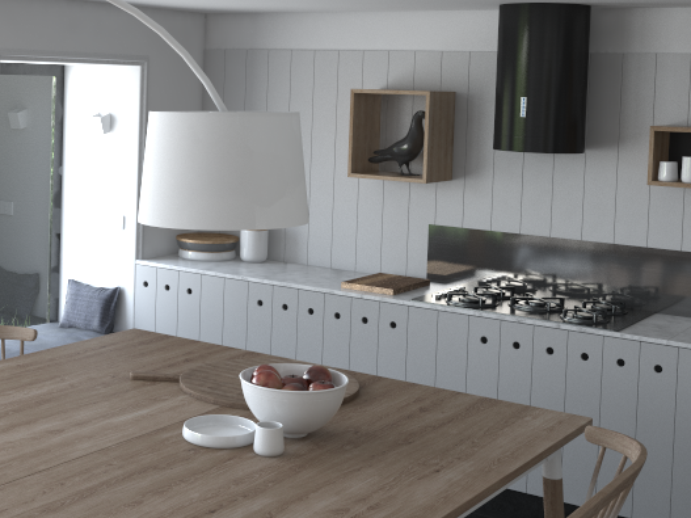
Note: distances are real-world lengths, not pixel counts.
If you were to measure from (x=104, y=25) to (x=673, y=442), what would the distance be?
3.38 meters

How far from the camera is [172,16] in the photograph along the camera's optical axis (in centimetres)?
640

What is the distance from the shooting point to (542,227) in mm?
5787

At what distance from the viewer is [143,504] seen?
2.80 metres

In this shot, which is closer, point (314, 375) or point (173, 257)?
point (314, 375)

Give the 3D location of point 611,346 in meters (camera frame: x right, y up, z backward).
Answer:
(1.11, -0.36, -5.10)

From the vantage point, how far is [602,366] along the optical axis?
5135mm

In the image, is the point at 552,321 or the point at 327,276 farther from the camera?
the point at 327,276

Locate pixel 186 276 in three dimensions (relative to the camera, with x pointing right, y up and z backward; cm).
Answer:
(-85, -9, -621)

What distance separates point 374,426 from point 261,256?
3028mm

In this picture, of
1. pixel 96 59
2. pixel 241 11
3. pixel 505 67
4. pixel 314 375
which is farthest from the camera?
pixel 241 11

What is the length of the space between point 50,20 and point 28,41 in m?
0.19

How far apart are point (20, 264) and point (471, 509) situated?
395 cm

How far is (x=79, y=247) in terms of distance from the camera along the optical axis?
660 cm

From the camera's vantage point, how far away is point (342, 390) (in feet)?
11.0

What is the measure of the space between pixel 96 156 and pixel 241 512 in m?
4.03

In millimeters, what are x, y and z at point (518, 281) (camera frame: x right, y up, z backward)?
(846, -101, -5880)

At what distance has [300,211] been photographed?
296 cm

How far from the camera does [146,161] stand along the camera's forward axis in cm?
294

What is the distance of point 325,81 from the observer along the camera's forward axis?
6304mm

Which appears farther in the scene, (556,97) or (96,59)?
(96,59)

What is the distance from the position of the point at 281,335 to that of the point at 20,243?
5.37 ft

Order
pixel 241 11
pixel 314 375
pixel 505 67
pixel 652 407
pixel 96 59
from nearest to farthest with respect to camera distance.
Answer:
pixel 314 375 < pixel 652 407 < pixel 505 67 < pixel 96 59 < pixel 241 11
